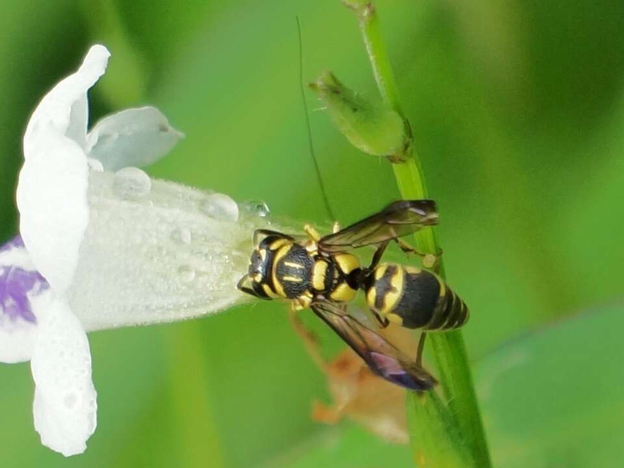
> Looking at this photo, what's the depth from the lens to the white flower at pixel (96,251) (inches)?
The camera is 2.4 in from the white flower at pixel (96,251).
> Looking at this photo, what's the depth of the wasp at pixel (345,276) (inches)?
The camera is 2.3 in from the wasp at pixel (345,276).
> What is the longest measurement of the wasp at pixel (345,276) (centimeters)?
1.0 cm, roughly.
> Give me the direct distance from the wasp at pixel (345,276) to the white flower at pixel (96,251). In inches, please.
Around 0.4 in, point to point.
